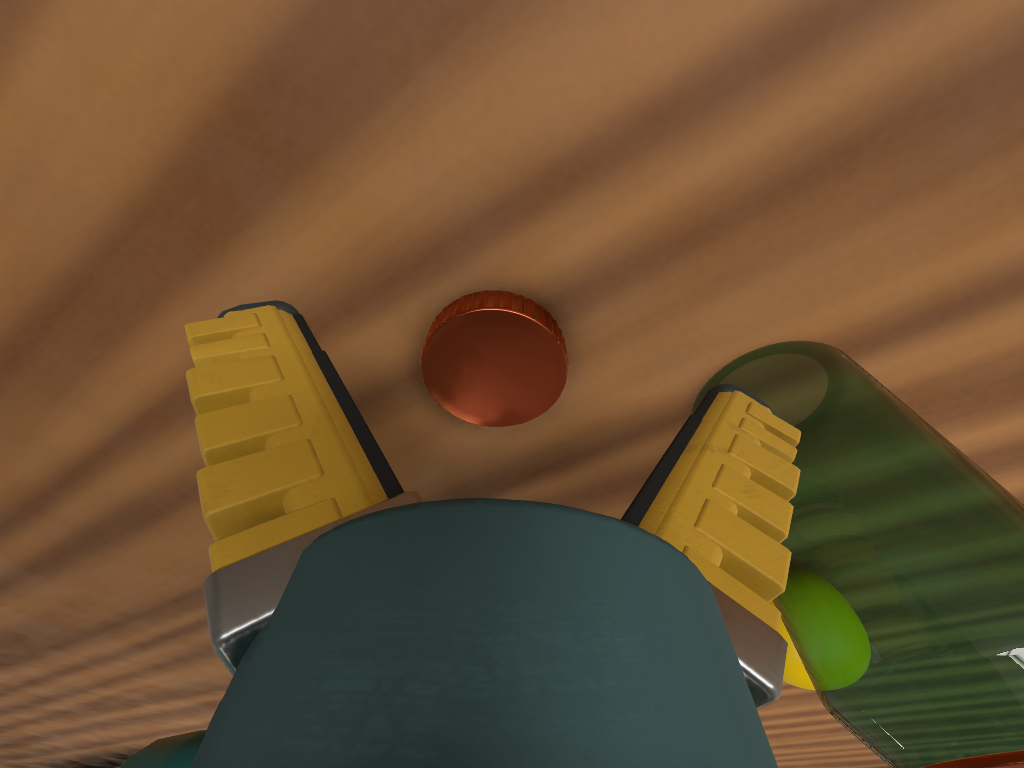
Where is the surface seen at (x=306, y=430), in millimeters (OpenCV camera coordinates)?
(-36, 8, 70)

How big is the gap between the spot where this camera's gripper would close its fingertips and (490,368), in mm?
35

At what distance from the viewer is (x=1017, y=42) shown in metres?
0.10

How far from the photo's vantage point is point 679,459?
8.7cm

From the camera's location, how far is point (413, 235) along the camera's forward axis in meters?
0.14

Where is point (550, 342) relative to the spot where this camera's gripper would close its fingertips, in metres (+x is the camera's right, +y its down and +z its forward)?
(0.015, -0.016, 0.026)

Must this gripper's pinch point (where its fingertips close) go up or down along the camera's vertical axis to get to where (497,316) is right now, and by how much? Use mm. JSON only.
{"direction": "up", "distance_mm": 25}

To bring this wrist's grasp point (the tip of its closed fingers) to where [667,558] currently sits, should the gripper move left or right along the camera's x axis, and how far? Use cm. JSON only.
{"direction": "right", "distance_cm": 2.0}

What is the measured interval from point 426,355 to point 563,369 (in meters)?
0.05

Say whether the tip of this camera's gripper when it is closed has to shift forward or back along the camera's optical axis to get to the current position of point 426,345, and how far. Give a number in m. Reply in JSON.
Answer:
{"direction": "forward", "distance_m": 0.028}

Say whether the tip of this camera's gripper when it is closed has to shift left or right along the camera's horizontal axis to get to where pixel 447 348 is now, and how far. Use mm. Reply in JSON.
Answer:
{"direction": "left", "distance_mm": 23}

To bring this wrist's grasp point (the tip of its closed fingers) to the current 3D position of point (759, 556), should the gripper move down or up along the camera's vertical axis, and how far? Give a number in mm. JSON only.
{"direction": "down", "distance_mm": 29}

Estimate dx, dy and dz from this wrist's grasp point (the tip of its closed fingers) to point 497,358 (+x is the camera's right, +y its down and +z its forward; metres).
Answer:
(-0.004, -0.011, 0.031)

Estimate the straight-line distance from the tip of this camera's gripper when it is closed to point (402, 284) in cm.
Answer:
6.3

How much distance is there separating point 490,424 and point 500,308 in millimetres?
55

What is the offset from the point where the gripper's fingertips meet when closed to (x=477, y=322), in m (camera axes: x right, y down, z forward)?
(-0.011, -0.023, 0.022)

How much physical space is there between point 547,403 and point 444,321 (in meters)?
0.05

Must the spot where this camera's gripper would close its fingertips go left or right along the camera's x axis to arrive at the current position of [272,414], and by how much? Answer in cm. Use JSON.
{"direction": "left", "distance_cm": 4.1}

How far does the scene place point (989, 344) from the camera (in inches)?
6.24

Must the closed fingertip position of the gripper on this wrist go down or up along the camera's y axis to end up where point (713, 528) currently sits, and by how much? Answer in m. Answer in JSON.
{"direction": "down", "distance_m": 0.025}
